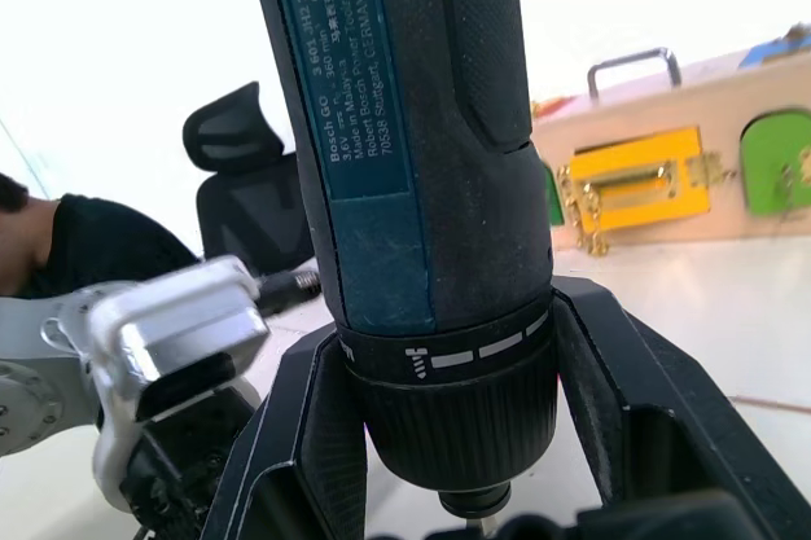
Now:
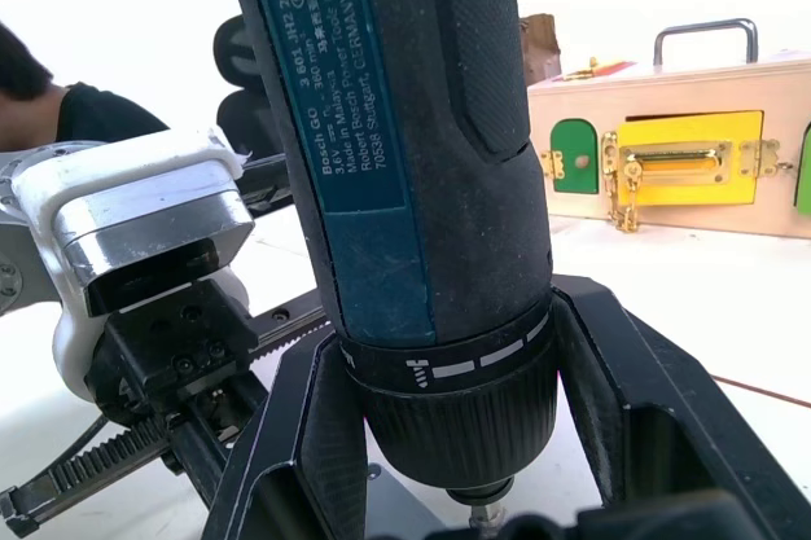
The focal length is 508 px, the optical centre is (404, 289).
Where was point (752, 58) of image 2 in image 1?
[676, 82]
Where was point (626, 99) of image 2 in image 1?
[572, 133]
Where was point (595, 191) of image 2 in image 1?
[561, 222]
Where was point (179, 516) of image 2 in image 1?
out of view
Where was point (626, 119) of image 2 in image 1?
[575, 153]
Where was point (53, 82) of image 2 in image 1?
[32, 195]
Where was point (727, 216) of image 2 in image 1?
[688, 227]
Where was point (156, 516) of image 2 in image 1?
out of view
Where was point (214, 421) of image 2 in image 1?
hidden
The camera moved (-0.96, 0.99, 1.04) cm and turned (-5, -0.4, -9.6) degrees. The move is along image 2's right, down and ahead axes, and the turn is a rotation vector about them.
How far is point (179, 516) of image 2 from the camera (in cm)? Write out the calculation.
Match in image 1: out of view, so can't triangulate
Depth ≈ 18.4 cm
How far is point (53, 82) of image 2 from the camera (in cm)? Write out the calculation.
Match in image 1: (32, 195)
Lens distortion: small
With the camera's turn undone = (32, 195) rotated by (5, 0.4, 9.6) degrees = (53, 87)
Disparity in y = 87 − 82 = 5 px, too small to triangulate
Depth ≈ 89.3 cm
